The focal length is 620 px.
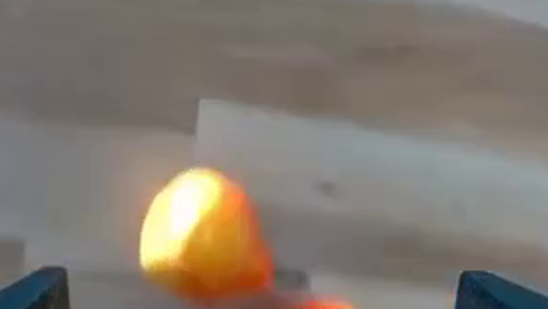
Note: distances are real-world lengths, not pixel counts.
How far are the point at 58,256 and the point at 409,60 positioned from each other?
116 millimetres

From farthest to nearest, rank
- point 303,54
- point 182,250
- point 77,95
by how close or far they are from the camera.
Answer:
point 303,54 > point 77,95 > point 182,250

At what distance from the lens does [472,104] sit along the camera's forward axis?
0.199m

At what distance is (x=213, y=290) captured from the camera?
0.141 m

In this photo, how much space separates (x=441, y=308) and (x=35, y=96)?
0.131 metres

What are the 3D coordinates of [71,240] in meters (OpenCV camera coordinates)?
(-0.052, 0.022, 0.153)

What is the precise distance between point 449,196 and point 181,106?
86 millimetres

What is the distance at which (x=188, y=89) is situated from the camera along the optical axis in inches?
6.57

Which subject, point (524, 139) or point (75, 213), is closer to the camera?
point (75, 213)

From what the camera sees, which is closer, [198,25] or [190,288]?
[190,288]

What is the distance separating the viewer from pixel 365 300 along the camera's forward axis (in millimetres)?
181

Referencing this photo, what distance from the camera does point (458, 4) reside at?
0.655 ft

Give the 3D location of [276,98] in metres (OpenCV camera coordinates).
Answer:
(0.000, -0.015, 0.176)

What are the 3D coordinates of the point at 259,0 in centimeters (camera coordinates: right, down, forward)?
(-0.5, -4.2, 17.6)

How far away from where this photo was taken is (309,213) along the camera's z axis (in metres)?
0.177

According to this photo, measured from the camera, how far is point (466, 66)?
0.653 feet

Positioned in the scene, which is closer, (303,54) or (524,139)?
(303,54)

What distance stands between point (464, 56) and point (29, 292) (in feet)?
0.508

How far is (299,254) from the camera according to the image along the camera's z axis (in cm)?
17.5

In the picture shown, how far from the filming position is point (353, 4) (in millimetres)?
187

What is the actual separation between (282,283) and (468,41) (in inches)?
3.72

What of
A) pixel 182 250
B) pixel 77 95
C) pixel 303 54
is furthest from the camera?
pixel 303 54

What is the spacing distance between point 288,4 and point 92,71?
0.192ft
